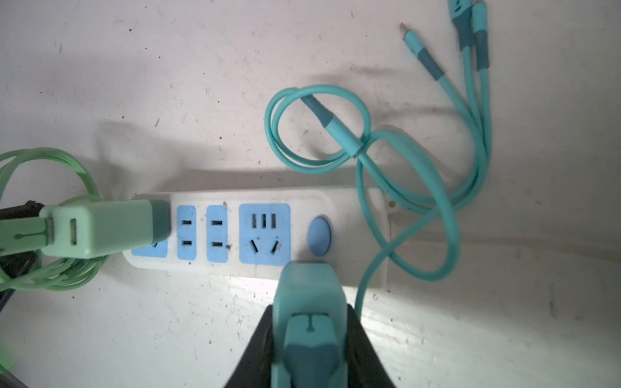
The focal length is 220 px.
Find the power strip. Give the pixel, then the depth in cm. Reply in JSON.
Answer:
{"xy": [339, 201], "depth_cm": 12.2}

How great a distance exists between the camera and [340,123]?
0.122 m

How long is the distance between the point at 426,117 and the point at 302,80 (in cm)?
8.5

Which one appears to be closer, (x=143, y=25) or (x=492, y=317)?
(x=492, y=317)

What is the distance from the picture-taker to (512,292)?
0.394ft

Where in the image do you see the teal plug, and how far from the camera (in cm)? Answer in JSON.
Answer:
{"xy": [309, 296], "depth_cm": 7.5}

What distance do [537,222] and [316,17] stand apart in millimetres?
180

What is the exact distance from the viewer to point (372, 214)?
12.0cm

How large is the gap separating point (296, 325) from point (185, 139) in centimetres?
16.8

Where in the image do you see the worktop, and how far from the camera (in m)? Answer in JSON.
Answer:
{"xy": [134, 66], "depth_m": 0.199}

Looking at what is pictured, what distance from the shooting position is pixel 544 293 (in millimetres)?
116

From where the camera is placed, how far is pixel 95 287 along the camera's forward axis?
208 millimetres

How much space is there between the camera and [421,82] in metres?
0.134

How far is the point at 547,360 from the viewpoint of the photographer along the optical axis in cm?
11.6

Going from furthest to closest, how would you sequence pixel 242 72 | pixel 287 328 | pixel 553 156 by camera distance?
pixel 242 72 > pixel 553 156 > pixel 287 328

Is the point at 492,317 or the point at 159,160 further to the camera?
the point at 159,160

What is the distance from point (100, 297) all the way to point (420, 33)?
33.3 cm

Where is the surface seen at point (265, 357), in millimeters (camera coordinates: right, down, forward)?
(-13, 47, 65)

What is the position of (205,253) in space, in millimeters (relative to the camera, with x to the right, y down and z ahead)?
(-67, 38, 140)

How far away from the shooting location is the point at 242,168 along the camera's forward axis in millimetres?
165

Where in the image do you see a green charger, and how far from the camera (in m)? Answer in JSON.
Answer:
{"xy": [101, 228], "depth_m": 0.112}
